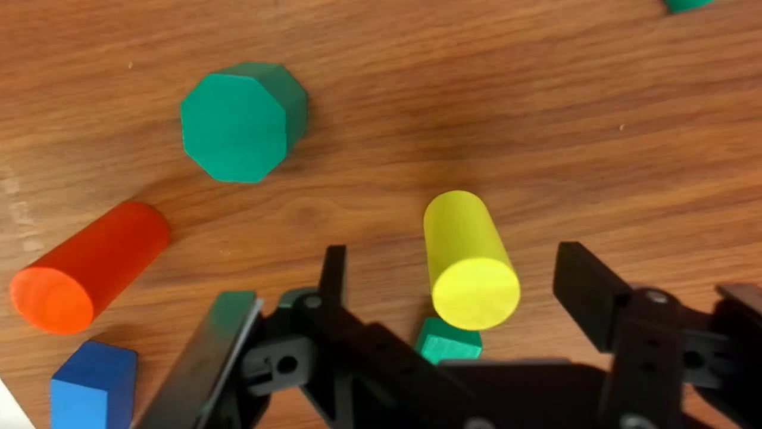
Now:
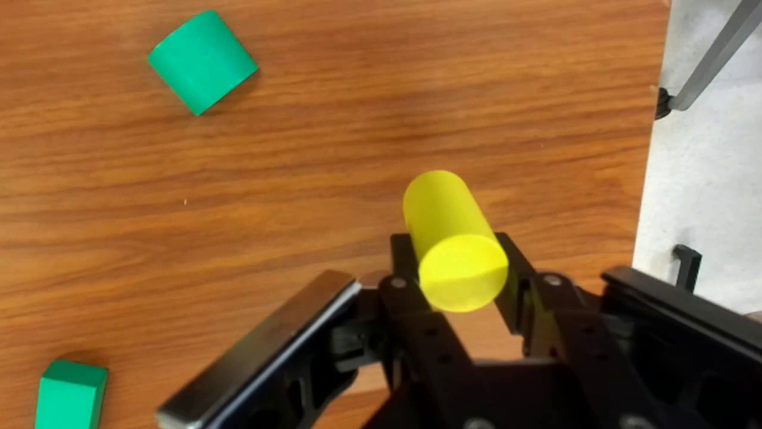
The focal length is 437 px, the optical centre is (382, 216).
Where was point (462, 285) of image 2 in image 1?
moved
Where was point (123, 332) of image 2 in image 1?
hidden
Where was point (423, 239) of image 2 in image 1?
moved
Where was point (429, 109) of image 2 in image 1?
out of view
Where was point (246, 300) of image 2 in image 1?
[655, 259]
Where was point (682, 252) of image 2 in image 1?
out of view
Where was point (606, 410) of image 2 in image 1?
on the gripper
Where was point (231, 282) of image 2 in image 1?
[645, 236]
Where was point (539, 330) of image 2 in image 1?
on the gripper
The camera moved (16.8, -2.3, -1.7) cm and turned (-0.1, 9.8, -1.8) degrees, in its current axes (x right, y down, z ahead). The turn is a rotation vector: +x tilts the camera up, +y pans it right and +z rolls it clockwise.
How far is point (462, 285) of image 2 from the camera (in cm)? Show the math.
Same point in image 1: it moved, so can't triangulate
Depth ≈ 14.3 cm
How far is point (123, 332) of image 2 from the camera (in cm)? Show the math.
Same point in image 1: hidden, so can't triangulate
Depth ≈ 24.7 cm
